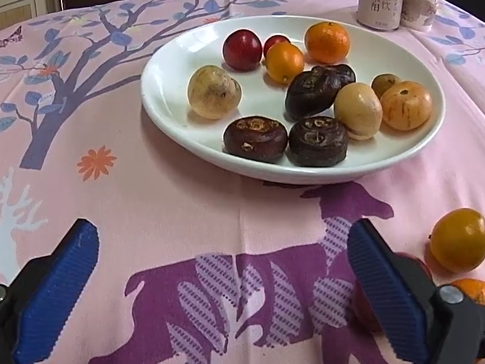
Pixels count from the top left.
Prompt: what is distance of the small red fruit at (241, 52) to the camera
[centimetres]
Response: 31.8

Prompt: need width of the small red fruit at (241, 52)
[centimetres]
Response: 3.7

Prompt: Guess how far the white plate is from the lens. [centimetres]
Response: 33.1

